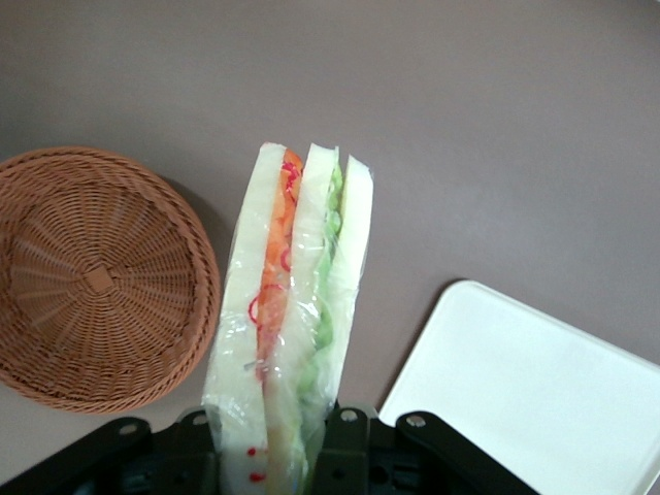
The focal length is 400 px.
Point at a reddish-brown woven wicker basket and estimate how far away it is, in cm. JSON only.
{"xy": [110, 281], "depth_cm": 46.0}
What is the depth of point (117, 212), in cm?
44.8
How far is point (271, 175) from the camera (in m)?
0.154
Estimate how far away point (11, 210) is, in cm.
43.8
